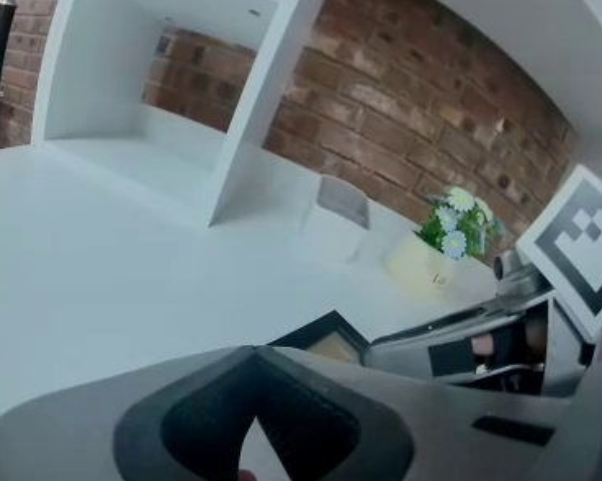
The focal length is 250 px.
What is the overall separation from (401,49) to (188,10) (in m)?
0.420

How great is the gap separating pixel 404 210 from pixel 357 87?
0.292m

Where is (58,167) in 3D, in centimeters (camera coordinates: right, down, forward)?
(-27.8, -8.5, 19.4)

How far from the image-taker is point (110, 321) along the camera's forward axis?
11.2 cm

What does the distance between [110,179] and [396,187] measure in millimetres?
550

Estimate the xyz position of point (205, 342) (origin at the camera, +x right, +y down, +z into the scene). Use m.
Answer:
(-0.057, 0.064, 0.139)

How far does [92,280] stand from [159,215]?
0.119 m

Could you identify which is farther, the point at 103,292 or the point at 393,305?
the point at 393,305

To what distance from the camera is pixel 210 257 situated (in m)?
0.214

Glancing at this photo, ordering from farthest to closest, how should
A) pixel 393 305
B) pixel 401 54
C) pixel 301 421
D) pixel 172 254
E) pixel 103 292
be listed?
pixel 401 54, pixel 393 305, pixel 172 254, pixel 103 292, pixel 301 421

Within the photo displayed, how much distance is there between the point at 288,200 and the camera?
1.563 ft

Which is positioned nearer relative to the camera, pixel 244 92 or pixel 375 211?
pixel 244 92

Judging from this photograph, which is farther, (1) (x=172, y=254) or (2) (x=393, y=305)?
(2) (x=393, y=305)

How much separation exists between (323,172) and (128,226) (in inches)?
16.87

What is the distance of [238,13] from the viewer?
8.85 inches

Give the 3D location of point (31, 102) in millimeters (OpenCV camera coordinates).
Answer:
(-756, -409, 387)

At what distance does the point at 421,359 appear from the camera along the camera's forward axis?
141mm

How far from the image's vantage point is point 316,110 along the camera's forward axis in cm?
48.4

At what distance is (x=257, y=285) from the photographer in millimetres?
214

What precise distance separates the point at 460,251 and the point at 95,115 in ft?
1.908

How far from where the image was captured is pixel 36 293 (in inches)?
3.63

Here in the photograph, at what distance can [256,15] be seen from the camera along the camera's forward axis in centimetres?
21.9

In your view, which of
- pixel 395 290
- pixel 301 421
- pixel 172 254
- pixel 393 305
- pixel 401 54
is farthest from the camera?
pixel 401 54
